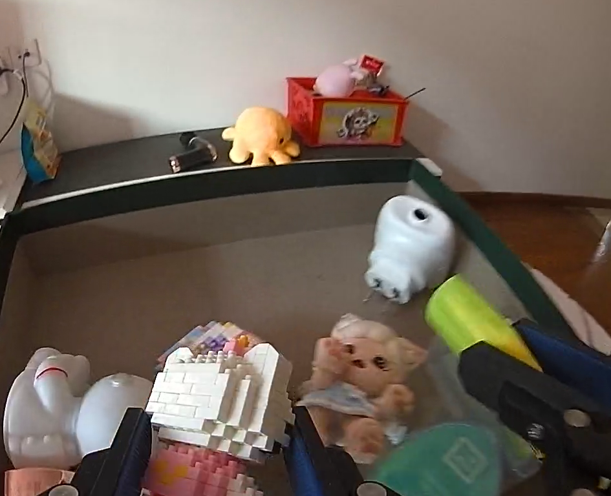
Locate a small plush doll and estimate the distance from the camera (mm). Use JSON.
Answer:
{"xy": [364, 382], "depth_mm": 151}

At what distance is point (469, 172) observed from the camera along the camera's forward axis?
1756 millimetres

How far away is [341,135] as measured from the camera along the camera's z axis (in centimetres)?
116.2

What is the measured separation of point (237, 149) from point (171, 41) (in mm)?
397

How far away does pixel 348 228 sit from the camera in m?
0.29

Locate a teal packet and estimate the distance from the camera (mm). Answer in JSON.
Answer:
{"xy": [442, 466], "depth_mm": 130}

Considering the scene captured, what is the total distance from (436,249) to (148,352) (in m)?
0.17

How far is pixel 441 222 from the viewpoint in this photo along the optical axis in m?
0.22

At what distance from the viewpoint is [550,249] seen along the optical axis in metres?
1.74

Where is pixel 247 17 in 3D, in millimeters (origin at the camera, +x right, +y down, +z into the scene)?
(-127, -697, 1043)

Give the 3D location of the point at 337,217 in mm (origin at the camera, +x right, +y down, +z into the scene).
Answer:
(23, -22, 284)

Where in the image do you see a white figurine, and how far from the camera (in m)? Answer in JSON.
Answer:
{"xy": [61, 402], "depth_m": 0.113}

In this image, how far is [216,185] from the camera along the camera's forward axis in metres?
0.24

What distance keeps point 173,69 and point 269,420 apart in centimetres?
118.3

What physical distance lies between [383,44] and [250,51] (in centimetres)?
46.5

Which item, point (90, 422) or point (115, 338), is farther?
point (115, 338)

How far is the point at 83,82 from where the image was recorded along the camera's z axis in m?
0.96

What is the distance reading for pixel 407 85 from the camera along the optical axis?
1.37 meters

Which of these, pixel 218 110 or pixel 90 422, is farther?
pixel 218 110

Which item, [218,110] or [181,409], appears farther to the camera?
[218,110]
